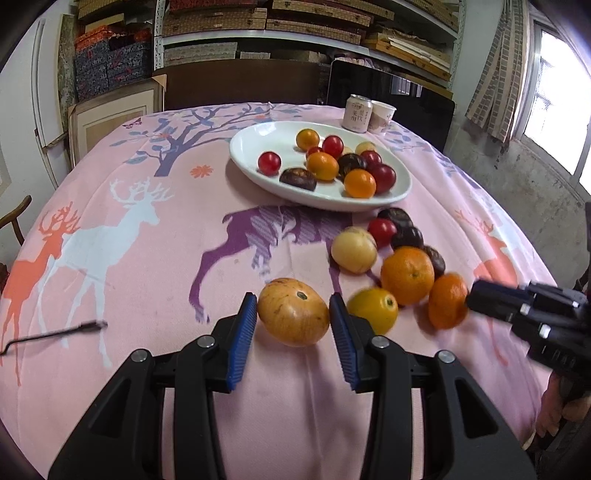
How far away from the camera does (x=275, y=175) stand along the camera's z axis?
0.279 m

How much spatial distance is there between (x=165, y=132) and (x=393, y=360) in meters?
0.521

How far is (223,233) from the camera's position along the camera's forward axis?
0.212 metres

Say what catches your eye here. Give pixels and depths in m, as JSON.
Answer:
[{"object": "can", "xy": [356, 112], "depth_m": 0.462}, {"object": "pink deer-print tablecloth", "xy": [147, 258], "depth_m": 0.176}, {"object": "white oval dish", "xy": [251, 147], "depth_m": 0.309}, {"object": "paper cup", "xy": [382, 116], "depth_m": 0.476}]

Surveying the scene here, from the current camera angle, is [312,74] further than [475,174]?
No

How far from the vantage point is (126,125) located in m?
0.435

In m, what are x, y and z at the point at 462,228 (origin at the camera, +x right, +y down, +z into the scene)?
(0.249, -0.022, 0.265)

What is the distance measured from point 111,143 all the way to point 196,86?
2.611ft

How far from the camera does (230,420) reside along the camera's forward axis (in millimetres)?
103

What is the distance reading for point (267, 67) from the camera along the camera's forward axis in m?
0.912

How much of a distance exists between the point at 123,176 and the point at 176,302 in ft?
0.791

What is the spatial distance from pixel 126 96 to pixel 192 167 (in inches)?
42.04

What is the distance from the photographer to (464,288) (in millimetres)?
147

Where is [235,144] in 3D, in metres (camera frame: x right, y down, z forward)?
(-0.075, -0.132, 0.276)

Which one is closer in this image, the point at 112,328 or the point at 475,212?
the point at 112,328

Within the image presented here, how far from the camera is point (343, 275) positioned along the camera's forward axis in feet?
0.639

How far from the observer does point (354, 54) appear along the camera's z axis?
966mm

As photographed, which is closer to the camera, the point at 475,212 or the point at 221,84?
the point at 475,212
